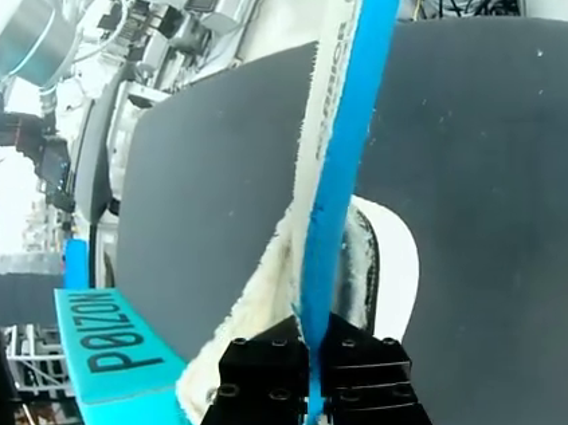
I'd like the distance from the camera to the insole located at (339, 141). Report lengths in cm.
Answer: 6.3 cm
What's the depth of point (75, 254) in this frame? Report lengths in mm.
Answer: 1061 mm
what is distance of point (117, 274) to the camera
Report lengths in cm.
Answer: 54.9 cm
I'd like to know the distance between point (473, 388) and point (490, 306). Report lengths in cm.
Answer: 5.1 cm
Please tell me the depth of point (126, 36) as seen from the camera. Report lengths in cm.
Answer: 275.3 cm
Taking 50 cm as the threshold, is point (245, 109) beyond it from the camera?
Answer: No
